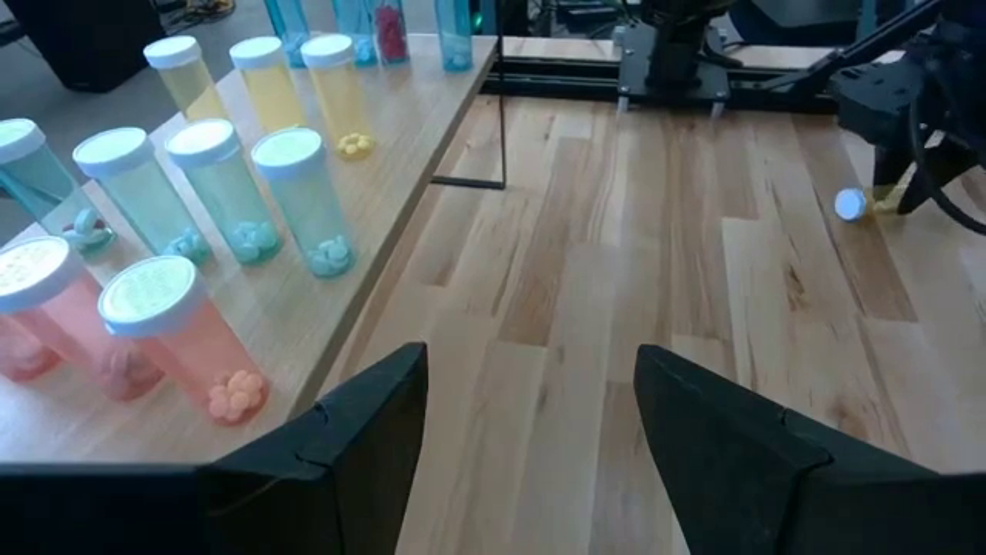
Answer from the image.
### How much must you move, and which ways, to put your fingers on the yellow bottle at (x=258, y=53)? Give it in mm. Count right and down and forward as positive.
(-133, -79, +181)

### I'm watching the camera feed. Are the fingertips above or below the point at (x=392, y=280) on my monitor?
Below

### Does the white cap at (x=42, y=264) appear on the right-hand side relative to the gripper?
No

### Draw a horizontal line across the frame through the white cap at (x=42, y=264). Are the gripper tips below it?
Yes

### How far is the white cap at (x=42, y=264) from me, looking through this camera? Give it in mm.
148

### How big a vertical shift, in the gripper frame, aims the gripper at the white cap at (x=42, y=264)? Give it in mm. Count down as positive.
-10

